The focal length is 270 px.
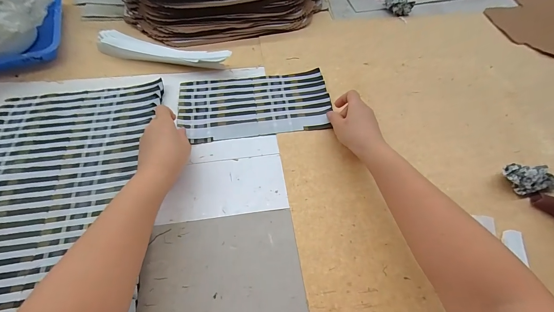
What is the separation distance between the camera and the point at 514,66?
530mm

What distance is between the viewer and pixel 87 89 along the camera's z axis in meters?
0.477

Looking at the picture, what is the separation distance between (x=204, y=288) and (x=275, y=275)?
0.087 metres

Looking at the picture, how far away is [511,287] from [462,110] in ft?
1.152

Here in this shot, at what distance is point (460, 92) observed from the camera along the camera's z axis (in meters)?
0.506

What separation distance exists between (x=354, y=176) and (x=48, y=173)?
0.446 meters

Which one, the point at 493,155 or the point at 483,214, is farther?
the point at 493,155

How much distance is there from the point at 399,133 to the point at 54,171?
536mm

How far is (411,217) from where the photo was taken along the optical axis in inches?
11.62

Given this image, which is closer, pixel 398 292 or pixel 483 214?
pixel 398 292

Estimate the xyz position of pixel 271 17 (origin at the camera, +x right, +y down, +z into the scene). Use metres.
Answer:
(-0.011, -0.291, 0.570)

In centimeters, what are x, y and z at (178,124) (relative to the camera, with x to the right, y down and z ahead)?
(-16.0, -5.1, 44.1)

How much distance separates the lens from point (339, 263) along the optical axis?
0.343 meters

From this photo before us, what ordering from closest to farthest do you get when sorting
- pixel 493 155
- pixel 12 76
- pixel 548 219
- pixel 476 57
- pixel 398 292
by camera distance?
pixel 398 292
pixel 548 219
pixel 493 155
pixel 12 76
pixel 476 57

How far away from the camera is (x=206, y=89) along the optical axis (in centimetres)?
49.1

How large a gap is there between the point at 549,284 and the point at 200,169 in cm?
48.4

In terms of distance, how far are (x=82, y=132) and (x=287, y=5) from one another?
0.456 m

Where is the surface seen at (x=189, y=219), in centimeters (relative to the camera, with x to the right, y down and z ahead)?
(-11.9, 8.7, 36.8)

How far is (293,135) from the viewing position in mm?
443

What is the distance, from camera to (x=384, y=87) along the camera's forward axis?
509 mm

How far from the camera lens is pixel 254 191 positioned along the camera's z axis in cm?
39.3

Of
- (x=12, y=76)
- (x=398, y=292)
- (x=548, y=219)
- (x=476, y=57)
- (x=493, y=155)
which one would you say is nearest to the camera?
(x=398, y=292)

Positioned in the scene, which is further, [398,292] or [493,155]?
[493,155]
